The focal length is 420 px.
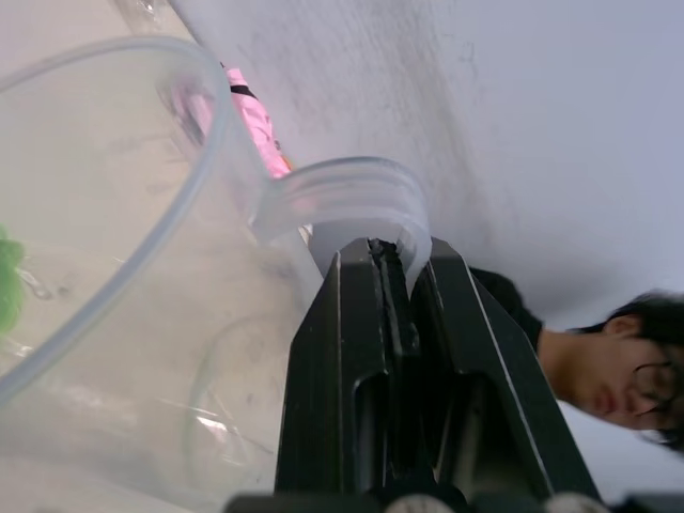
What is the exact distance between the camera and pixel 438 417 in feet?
0.213

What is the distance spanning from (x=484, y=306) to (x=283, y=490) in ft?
0.132

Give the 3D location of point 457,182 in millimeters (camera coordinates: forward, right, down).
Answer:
(753, 209, -128)

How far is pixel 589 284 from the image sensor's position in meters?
0.884

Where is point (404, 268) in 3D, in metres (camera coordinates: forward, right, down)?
(0.074, 0.011, 0.003)

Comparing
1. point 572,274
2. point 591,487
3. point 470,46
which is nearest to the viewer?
point 591,487

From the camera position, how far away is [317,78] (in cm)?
64.0

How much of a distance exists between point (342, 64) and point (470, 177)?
0.299m

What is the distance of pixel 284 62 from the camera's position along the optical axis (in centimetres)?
62.7

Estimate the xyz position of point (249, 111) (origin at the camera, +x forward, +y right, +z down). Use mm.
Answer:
(481, -106, -163)

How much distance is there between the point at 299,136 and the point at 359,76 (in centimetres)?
14.0

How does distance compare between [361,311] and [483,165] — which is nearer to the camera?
[361,311]

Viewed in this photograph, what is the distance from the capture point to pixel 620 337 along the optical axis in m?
0.768

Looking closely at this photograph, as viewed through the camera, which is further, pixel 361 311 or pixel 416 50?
pixel 416 50

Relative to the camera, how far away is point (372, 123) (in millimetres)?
683

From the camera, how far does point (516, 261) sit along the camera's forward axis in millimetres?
864

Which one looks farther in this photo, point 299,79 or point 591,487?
point 299,79

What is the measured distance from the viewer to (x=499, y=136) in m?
0.685

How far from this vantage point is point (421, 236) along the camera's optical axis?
7.3 centimetres

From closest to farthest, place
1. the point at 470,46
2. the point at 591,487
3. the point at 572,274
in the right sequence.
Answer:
the point at 591,487 → the point at 470,46 → the point at 572,274

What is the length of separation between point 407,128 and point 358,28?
171 mm

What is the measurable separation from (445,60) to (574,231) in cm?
43.7
